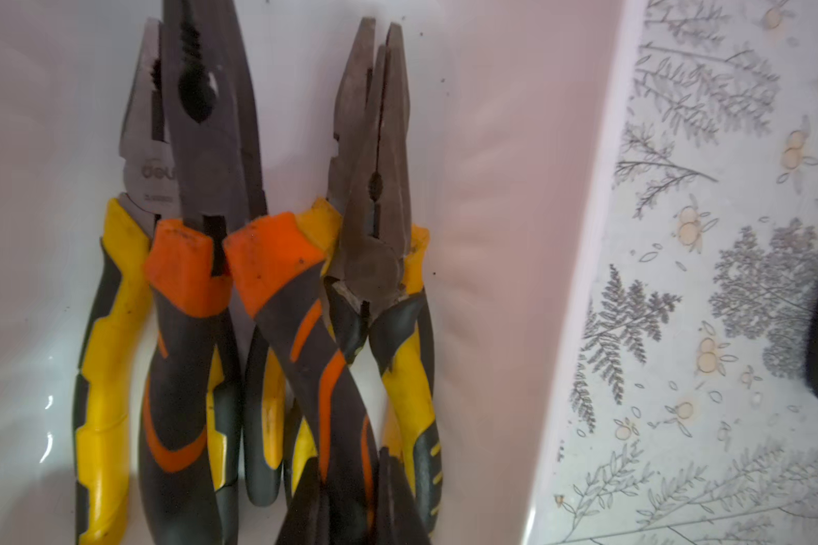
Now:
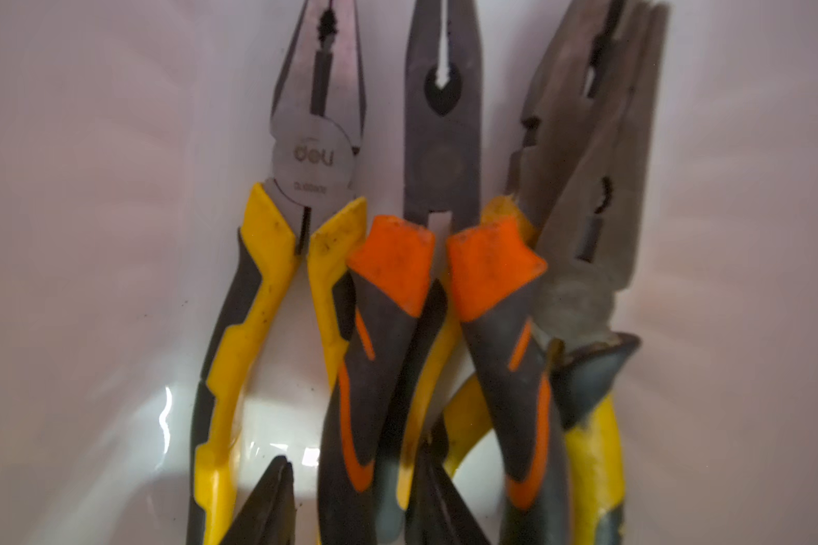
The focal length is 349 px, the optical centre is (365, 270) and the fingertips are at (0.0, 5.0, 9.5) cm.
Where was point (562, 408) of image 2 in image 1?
[376, 358]
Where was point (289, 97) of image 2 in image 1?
[133, 127]
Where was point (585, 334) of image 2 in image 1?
[384, 294]
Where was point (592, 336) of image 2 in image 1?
[389, 295]
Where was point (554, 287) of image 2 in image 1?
[356, 260]
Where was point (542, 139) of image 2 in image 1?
[337, 148]
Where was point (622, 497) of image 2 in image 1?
[432, 420]
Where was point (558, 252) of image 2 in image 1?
[355, 233]
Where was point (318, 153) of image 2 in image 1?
[162, 170]
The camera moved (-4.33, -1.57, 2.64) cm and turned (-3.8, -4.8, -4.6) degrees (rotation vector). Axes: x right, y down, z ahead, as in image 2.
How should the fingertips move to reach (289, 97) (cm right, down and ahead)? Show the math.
Same point in image 1: (133, 127)
Lens distortion: small
Corrected for the turn = (133, 127) rotated by (3.8, 4.8, 4.6) degrees = (179, 90)
Parallax in x = 179 − 289 = -110 px
Pixels from centre = 179 − 365 = -186 px
Depth = (focal length × move right − pixels from centre × move ahead) ÷ parallax = (349 × (-4.33) − (-186) × 2.64) ÷ (-110) = (-1511.17 − (-491.04)) ÷ (-110) = -1020.13 ÷ (-110) = 9.3 cm
Right of the camera ≈ -2.0 cm
Down from the camera ≈ -4.3 cm
Offset = (right, down, depth) − fingertips = (-2.0, -4.3, 9.3) − (0.0, 5.0, 9.5) = (-2.0, -9.3, -0.2) cm
Is that point where the fingertips would close? no
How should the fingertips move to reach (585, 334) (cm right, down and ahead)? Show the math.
Same point in image 1: (384, 294)
Lens distortion: small
Corrected for the turn = (384, 294) rotated by (3.8, 4.8, 4.6) degrees = (412, 274)
Parallax in x = 412 − 585 = -173 px
Pixels from centre = 412 − 365 = 47 px
Depth = (focal length × move right − pixels from centre × move ahead) ÷ parallax = (349 × (-4.33) − 47 × 2.64) ÷ (-173) = (-1511.17 − 124.08) ÷ (-173) = -1635.25 ÷ (-173) = 9.5 cm
Right of the camera = (x − centre x) × depth ÷ focal length = (585 − 365) × 9.5 ÷ 349 = 6.0 cm
Down from the camera = (y − centre y) × depth ÷ focal length = (334 − 270) × 9.5 ÷ 349 = 1.7 cm
Offset = (right, down, depth) − fingertips = (6.0, 1.7, 9.5) − (0.0, 5.0, 9.5) = (6.0, -3.3, 0.0) cm
Is that point where the fingertips would close? no
